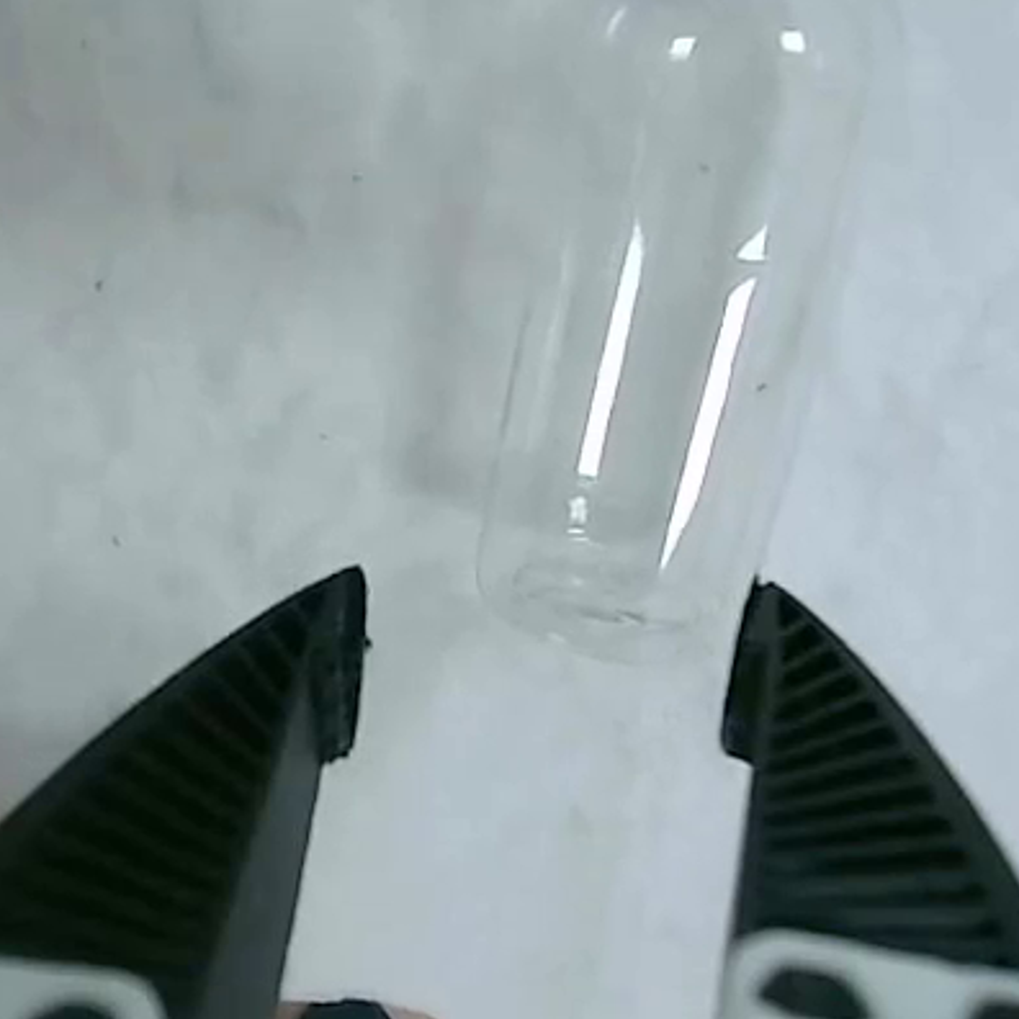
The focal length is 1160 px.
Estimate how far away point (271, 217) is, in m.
0.183
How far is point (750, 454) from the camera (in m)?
0.196
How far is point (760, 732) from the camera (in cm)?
10.8
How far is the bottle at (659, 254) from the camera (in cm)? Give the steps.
Real size: about 4.4 cm
Edge pixels: (562, 233), (829, 291)
Size in pixels = sqrt((829 - 562)^2 + (291 - 233)^2) = 273 px
Distance from the camera = focal length * real size / size in pixels = 1160 * 4.4 / 273 = 18.7 cm
